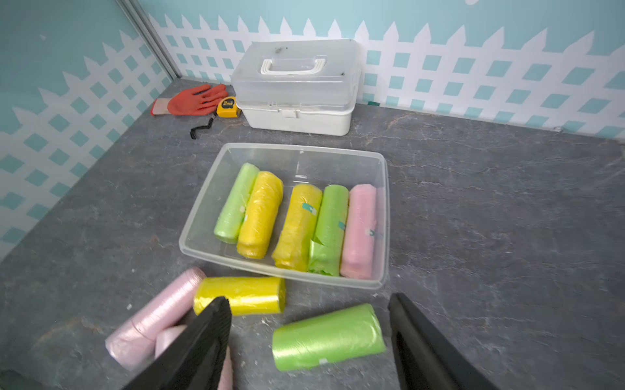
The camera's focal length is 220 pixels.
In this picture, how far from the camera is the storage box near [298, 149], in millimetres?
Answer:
393 millimetres
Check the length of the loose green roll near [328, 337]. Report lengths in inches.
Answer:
5.6 inches
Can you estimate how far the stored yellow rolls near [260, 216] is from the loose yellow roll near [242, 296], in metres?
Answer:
0.119 metres
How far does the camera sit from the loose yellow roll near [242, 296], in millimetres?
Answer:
316 millimetres
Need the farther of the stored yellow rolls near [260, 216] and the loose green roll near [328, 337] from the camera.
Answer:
the stored yellow rolls
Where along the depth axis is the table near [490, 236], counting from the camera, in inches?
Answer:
14.3 inches
